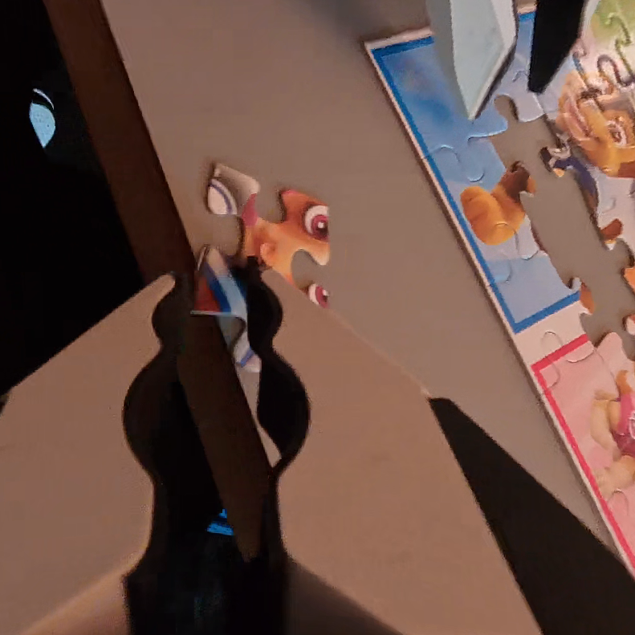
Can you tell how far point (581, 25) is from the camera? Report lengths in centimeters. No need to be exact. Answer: 20 centimeters.
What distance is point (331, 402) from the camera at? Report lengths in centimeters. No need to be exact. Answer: 10 centimeters.
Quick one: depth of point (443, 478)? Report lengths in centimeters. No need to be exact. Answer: 8 centimeters.
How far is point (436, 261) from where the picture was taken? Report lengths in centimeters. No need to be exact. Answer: 19 centimeters.
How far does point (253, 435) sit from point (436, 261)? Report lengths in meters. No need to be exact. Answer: 0.08 meters.
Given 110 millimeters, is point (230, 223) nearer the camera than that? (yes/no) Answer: No.
